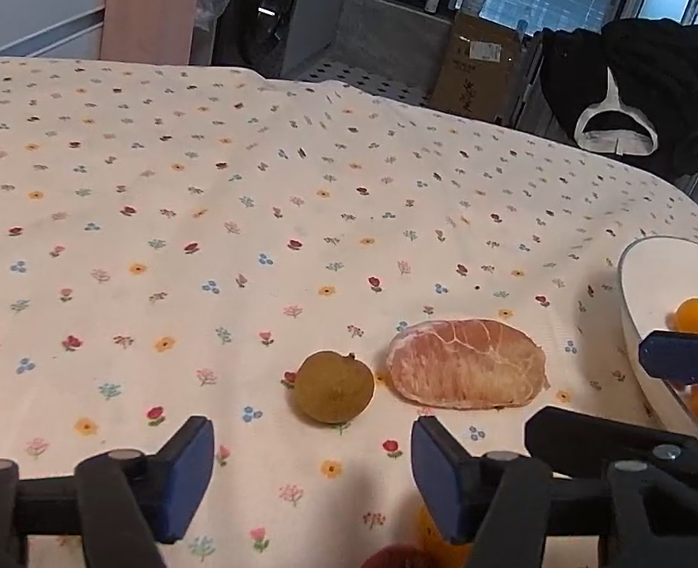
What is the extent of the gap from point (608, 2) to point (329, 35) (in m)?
1.312

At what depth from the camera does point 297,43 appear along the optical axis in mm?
2180

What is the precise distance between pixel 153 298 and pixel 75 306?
3.3cm

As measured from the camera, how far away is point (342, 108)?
16.32 inches

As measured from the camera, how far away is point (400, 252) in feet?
0.968

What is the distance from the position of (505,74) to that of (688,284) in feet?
7.093

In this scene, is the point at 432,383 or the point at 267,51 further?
the point at 267,51

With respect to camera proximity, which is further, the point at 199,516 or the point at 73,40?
the point at 73,40

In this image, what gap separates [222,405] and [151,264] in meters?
0.079

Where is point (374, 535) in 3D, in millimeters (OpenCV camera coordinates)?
(9, 81, 179)

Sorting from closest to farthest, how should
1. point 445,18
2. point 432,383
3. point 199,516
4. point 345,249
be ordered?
point 199,516 < point 432,383 < point 345,249 < point 445,18

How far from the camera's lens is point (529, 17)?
2.449 m

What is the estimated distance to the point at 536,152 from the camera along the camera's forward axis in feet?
1.543

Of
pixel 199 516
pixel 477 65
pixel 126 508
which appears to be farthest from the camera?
pixel 477 65

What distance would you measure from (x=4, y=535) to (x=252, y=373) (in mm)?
149

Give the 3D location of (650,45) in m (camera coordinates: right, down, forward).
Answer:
(0.633, -0.493, 1.038)

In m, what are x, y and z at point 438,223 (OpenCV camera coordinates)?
(0.050, -0.034, 0.324)

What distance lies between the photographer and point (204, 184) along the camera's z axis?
0.306m

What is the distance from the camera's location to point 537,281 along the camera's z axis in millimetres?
304

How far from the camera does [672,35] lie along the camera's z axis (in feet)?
3.448

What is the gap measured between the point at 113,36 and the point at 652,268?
1.054m

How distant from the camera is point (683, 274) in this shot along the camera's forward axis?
1.052 feet

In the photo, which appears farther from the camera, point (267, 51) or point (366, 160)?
point (267, 51)
